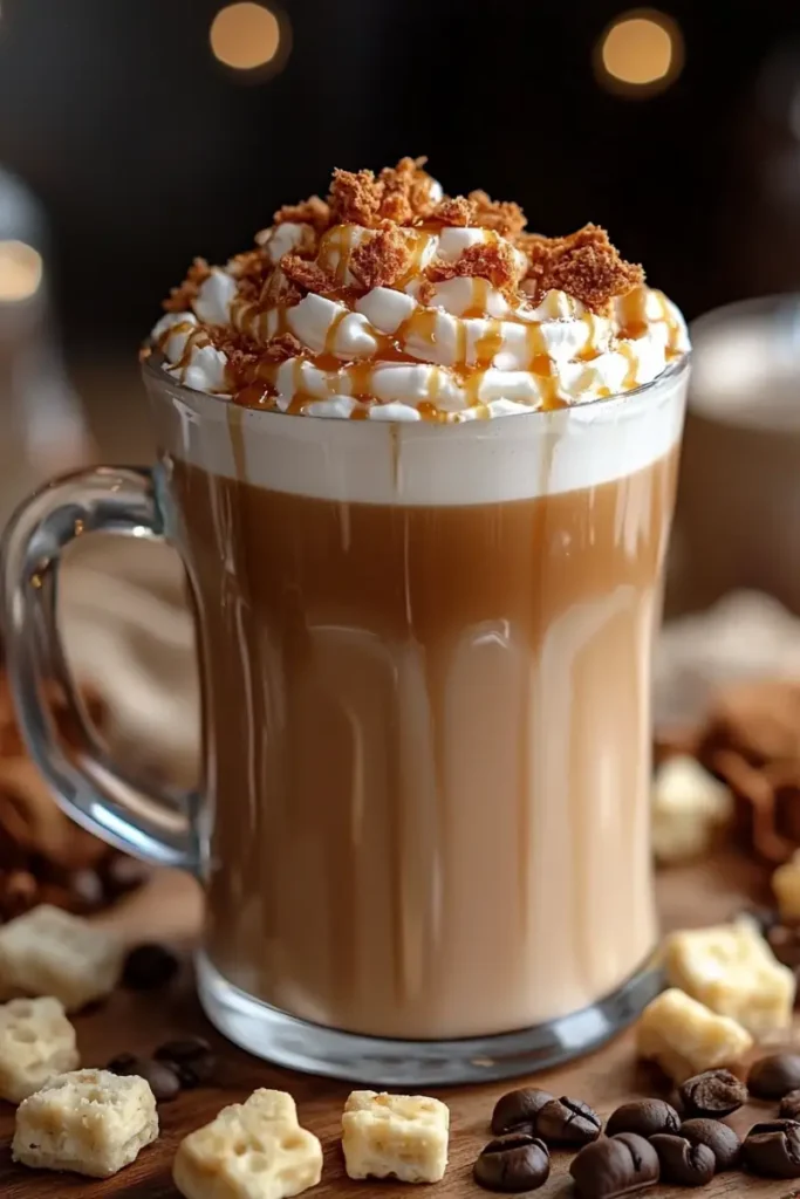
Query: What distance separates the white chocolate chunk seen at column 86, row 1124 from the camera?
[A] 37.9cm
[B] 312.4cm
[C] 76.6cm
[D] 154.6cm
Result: A
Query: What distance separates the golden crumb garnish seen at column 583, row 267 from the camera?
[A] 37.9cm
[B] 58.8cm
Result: A
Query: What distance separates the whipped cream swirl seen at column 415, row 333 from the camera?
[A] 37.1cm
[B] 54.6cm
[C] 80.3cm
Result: A
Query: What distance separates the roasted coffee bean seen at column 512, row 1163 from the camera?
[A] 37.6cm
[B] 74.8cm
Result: A
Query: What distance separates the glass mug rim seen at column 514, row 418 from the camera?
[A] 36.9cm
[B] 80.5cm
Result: A
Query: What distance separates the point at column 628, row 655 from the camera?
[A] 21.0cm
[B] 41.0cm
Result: B
